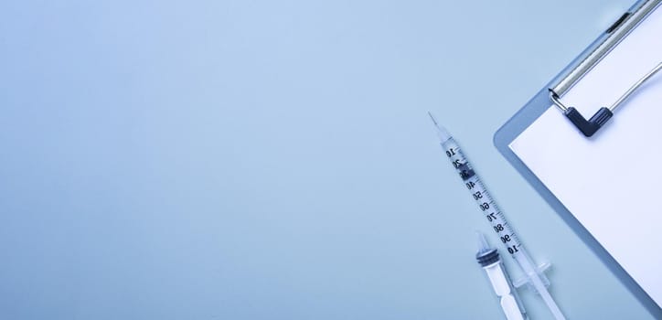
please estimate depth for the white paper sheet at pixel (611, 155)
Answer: 25.3 cm
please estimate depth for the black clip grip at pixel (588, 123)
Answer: 24.9 cm
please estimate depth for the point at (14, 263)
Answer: 32.8 cm
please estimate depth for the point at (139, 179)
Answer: 30.7 cm
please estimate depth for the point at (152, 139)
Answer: 30.1 cm
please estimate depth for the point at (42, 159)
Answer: 31.4 cm
